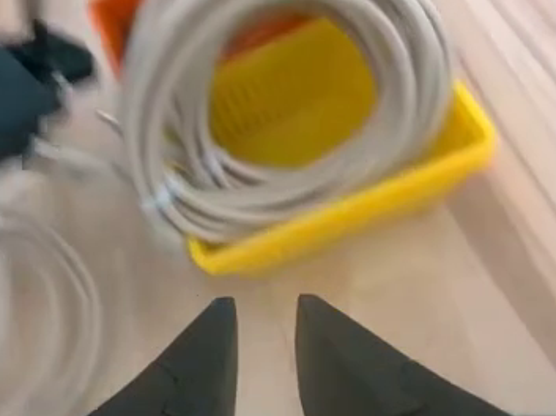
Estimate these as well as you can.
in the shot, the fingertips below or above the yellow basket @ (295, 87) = below
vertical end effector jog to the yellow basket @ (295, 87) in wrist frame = up by 3cm
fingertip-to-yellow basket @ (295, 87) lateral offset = right by 4cm
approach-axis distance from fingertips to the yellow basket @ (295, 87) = 24cm
